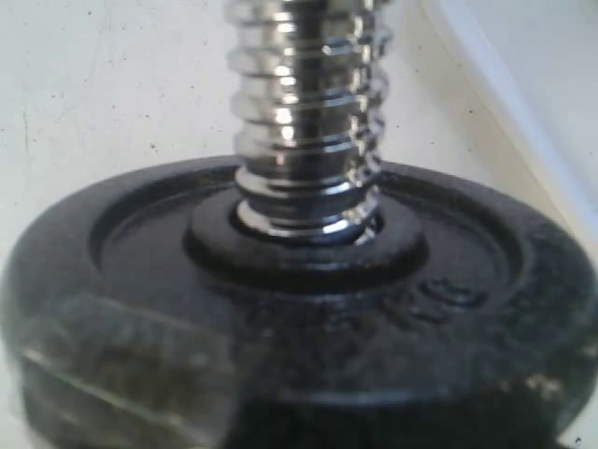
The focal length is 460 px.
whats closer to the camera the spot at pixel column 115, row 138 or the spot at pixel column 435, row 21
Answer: The spot at pixel column 115, row 138
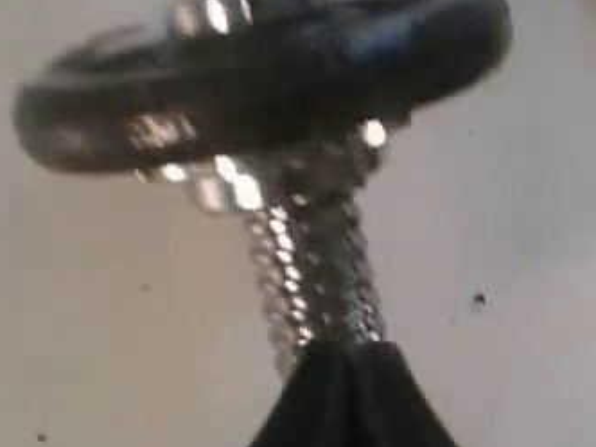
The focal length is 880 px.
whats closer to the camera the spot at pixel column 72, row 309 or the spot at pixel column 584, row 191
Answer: The spot at pixel column 72, row 309
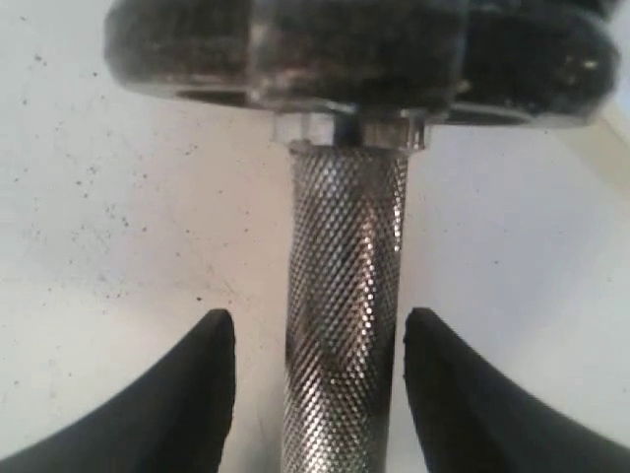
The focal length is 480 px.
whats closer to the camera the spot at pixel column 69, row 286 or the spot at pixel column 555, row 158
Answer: The spot at pixel column 69, row 286
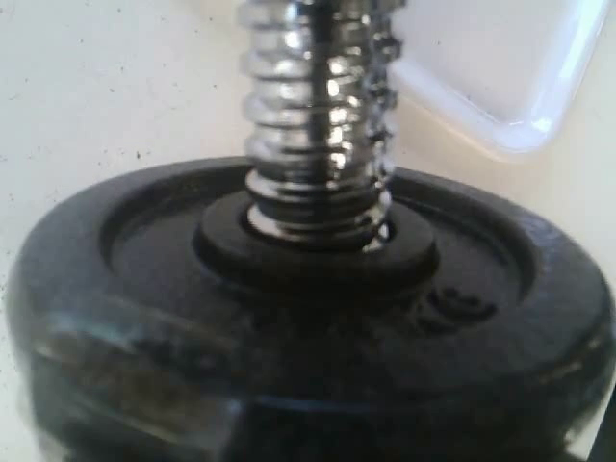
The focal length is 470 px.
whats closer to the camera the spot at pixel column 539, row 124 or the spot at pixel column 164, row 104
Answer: The spot at pixel column 164, row 104
